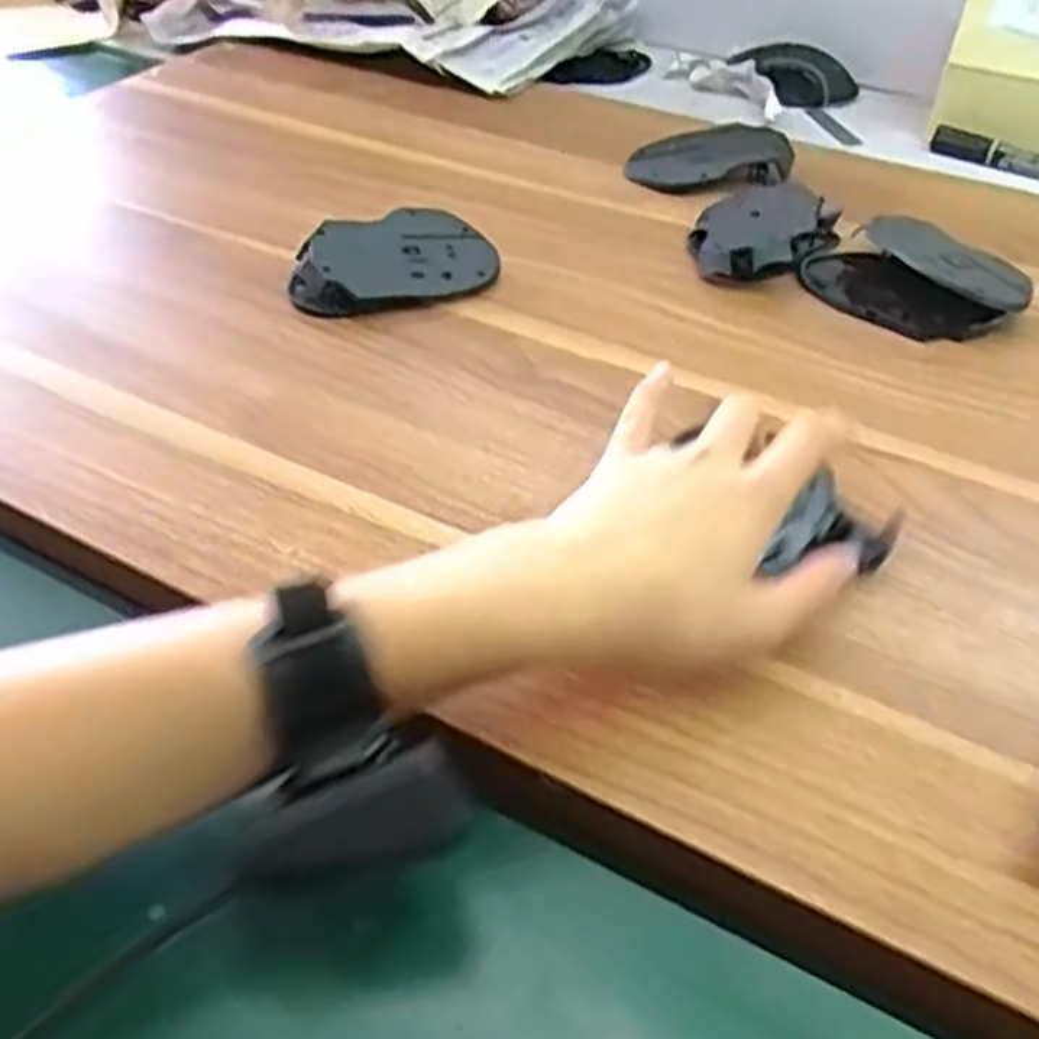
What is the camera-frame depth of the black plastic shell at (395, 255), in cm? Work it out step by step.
Edge pixels: (288, 284), (497, 250)
True size across the view ≈ 12.5 cm
Size in the image = √((497 - 288)² + (284 - 250)²) = 212 px
Focal length ≈ 1040 px
Distance from the camera = focal length · true size / size in the image = 1040 · 12.5 / 212 = 61.3 cm
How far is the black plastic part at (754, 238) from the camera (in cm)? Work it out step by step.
Edge pixels: (688, 251), (840, 210)
True size across the view ≈ 10.0 cm
Size in the image = √((840 - 688)² + (251 - 210)²) = 157 px
Distance from the camera = focal length · true size / size in the image = 1040 · 10.0 / 157 = 66.2 cm
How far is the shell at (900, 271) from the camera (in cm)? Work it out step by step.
Edge pixels: (813, 252), (999, 325)
True size across the view ≈ 11.8 cm
Size in the image = √((999 - 813)² + (325 - 252)²) = 200 px
Distance from the camera = focal length · true size / size in the image = 1040 · 11.8 / 200 = 61.4 cm
